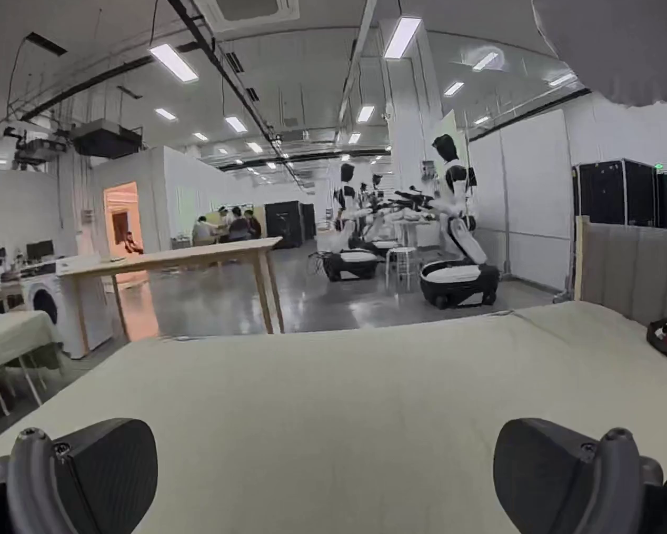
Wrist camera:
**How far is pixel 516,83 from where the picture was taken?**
676.7 centimeters

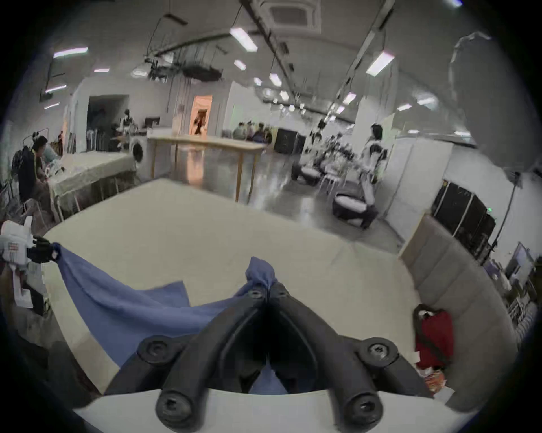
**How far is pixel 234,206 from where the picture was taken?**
105.3 centimeters

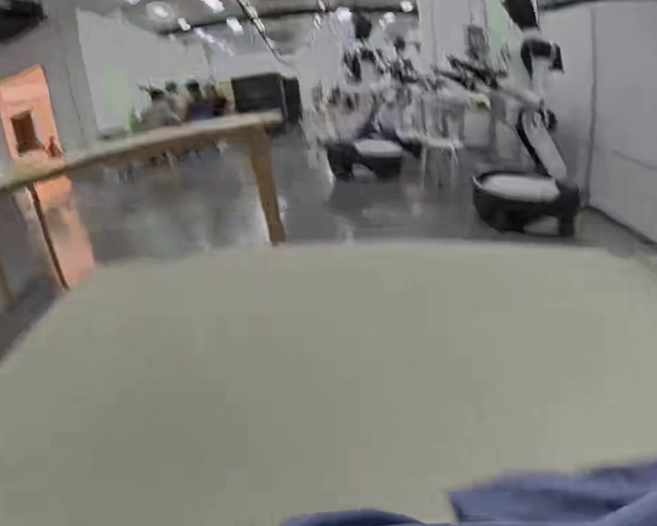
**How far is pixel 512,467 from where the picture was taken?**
38.2 centimeters

